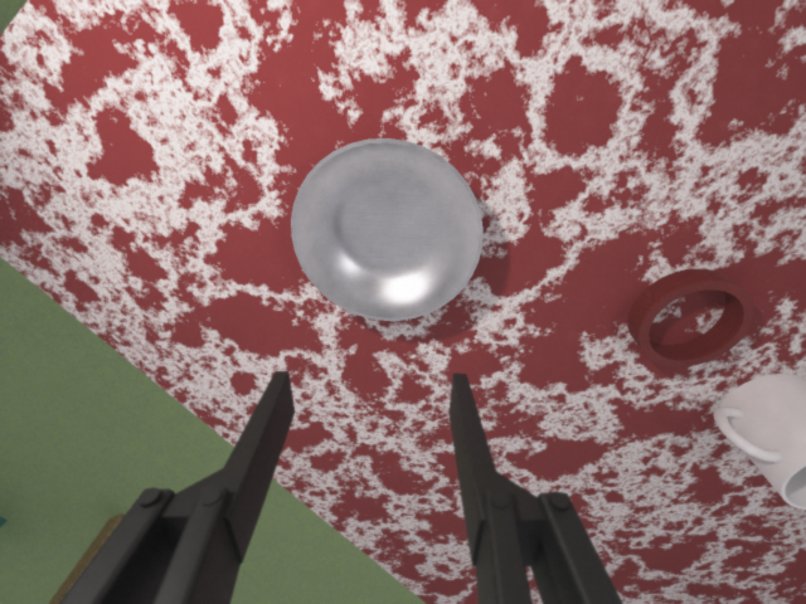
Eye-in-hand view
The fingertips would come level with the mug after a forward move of 146mm.
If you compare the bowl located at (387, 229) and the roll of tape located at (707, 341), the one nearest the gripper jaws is the bowl.
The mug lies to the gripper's right.
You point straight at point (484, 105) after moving 72mm to the right and 96mm up.
